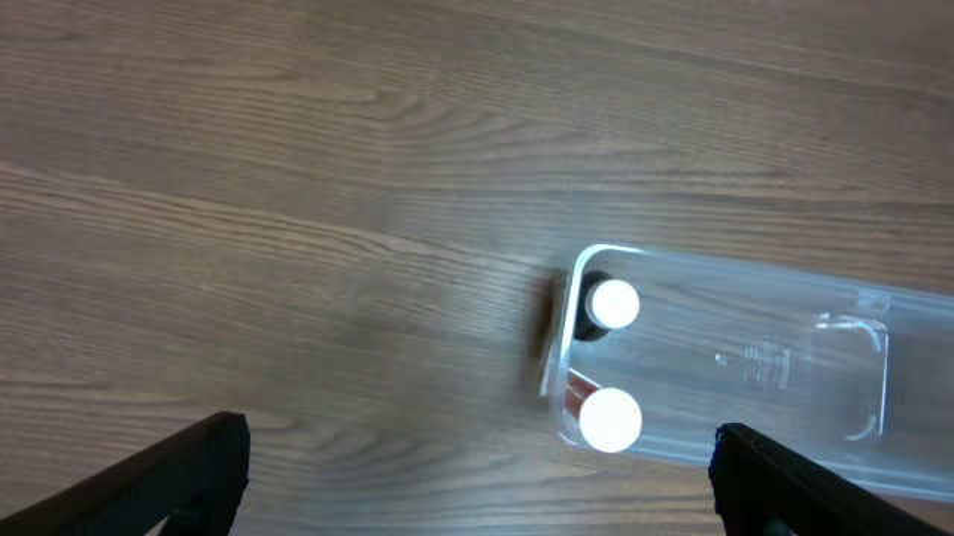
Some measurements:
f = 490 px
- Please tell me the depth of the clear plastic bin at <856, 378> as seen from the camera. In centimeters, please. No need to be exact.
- 41 cm
